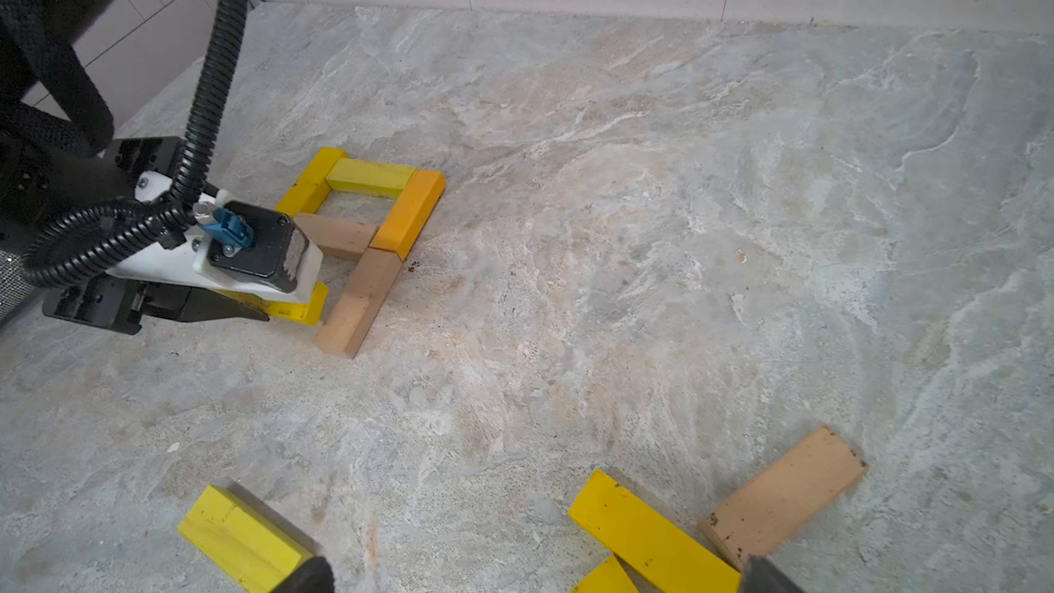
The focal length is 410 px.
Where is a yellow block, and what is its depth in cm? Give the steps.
Pixel: (672, 561)
Edges: (642, 574), (677, 527)
Size in the image = sqrt((677 - 642)^2 + (574 - 527)^2) = 59 px
Real size ≈ 2.9 cm
Distance = focal length * real size / size in the image = 410 * 2.9 / 59 = 20.2 cm
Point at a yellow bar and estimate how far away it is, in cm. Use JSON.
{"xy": [237, 538], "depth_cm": 25.6}
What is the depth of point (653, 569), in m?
0.22
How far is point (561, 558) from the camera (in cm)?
23.8
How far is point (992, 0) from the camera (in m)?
0.39
